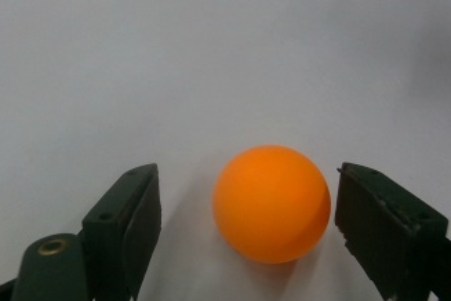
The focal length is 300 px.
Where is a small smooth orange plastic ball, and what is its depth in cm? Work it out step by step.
Pixel: (272, 203)
Edge pixels: (271, 145), (271, 264)
Apparent span = 264 - 145 = 119 px
Physical span ≈ 3.8 cm
Depth = focal length · physical span / apparent span = 300 · 3.8 / 119 = 9.6 cm
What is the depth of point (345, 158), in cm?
14.6
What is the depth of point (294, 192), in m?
0.089
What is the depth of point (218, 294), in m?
0.106
